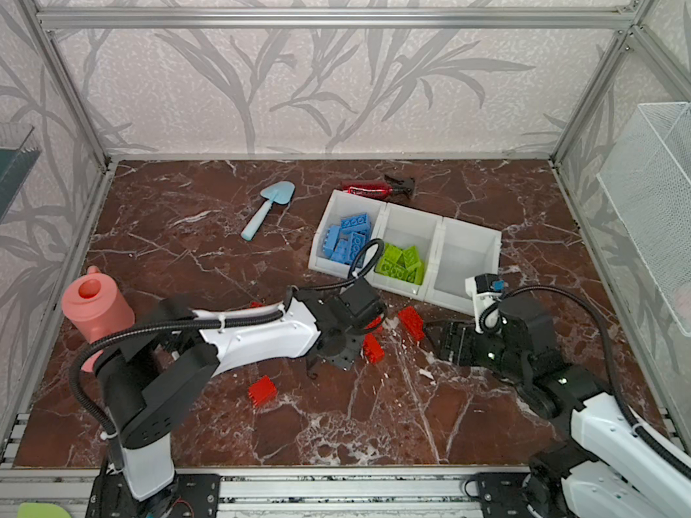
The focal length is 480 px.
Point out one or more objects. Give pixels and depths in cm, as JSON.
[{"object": "red lego", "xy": [263, 391], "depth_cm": 84.0}, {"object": "red lego diagonal", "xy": [411, 318], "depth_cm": 92.8}, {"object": "blue lego horizontal", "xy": [361, 222], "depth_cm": 104.3}, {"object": "blue lego diagonal", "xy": [330, 238], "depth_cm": 104.2}, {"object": "aluminium front rail", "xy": [282, 499], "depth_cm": 76.4}]
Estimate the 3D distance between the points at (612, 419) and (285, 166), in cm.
85.4
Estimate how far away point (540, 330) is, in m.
0.634
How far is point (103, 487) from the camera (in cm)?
71.9
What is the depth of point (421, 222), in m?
1.020
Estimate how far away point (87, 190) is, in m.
1.216
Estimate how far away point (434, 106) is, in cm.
116.1
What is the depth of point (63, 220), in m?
1.108
